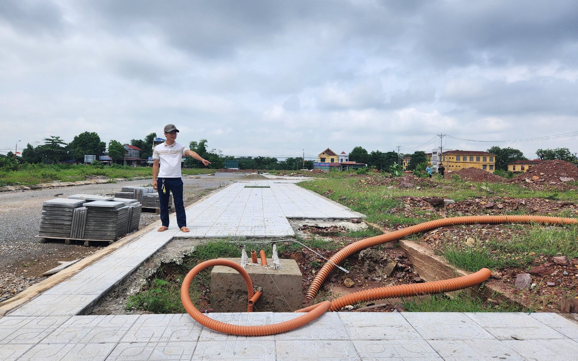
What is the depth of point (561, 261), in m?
2.918
